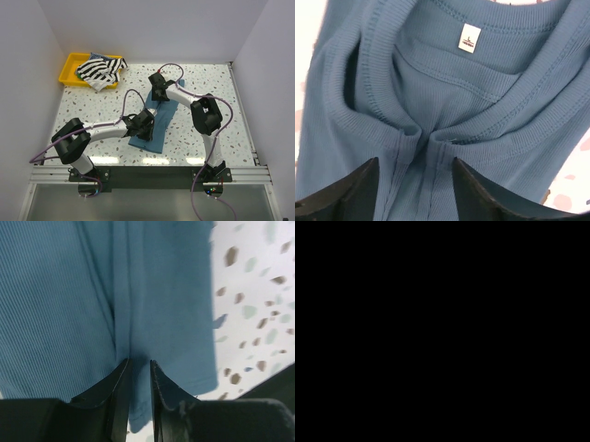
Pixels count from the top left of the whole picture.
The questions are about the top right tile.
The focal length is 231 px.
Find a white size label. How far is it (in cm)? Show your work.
Position in the image: (469, 38)
Edges: (464, 50), (473, 26)
Apparent size = sqrt((473 - 464)^2 + (50 - 26)^2) = 26 px
True size: about 1.6 cm
Depth = focal length * true size / apparent size = 231 * 1.6 / 26 = 14.2 cm
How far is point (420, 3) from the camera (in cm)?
14.6
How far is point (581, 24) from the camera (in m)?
0.145
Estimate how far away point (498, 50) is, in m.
0.155
